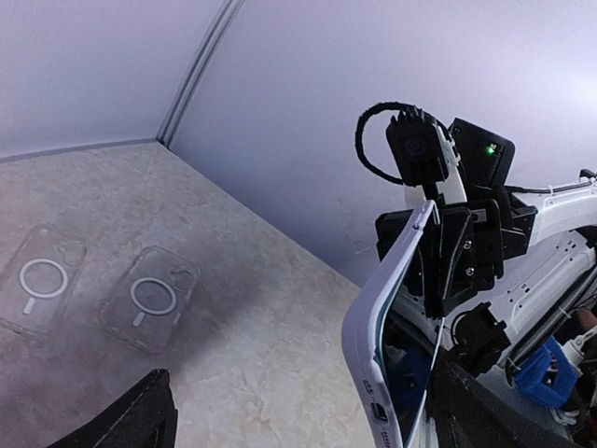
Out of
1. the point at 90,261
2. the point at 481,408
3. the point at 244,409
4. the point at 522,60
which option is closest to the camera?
the point at 481,408

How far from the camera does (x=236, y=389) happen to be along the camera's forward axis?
12.00 inches

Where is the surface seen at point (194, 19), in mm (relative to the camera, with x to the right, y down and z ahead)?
(-222, -434, 580)

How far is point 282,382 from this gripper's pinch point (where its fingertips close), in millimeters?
281

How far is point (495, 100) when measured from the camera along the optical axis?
54.2cm

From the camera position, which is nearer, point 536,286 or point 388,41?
point 536,286

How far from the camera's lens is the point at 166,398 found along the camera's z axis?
0.089m

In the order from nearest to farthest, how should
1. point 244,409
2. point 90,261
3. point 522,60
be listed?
point 244,409, point 90,261, point 522,60

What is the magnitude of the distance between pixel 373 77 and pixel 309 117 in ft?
0.519

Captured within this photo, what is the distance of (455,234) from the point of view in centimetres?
19.9

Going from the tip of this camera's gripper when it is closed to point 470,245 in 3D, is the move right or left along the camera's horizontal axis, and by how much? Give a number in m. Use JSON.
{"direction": "right", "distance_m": 0.118}

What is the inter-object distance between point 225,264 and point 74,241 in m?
0.218

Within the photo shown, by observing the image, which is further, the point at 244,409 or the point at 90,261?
the point at 90,261

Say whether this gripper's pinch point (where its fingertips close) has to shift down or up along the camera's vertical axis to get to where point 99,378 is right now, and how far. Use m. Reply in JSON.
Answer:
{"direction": "down", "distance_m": 0.083}

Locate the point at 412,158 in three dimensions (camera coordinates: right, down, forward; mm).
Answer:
(77, -45, 213)

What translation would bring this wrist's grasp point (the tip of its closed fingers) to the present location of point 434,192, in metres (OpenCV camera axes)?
(0.100, -0.075, 0.140)

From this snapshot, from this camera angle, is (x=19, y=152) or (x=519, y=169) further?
(x=519, y=169)

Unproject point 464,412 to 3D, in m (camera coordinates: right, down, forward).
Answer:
(0.045, 0.052, 0.073)

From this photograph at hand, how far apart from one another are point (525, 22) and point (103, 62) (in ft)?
2.665

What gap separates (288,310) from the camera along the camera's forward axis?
1.523ft

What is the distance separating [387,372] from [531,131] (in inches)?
26.17

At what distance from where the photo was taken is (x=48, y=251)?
0.297m

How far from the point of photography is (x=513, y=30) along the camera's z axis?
0.487m

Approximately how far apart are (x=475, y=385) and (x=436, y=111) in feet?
2.028

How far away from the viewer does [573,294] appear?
22.10 inches

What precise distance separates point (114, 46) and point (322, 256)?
604 millimetres

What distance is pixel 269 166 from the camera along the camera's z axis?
72.0 cm
